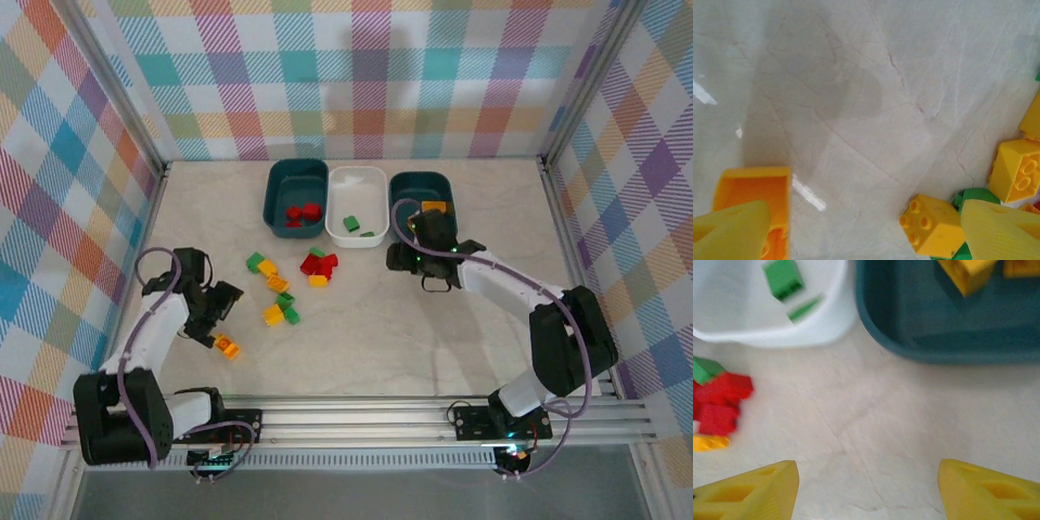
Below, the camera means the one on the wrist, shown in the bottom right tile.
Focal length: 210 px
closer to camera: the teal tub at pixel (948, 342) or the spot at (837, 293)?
the spot at (837, 293)

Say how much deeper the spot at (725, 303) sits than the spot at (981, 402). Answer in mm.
66 millimetres

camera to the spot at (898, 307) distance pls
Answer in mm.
188 millimetres

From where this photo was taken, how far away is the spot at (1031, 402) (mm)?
153 millimetres

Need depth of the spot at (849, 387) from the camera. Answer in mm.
199 millimetres

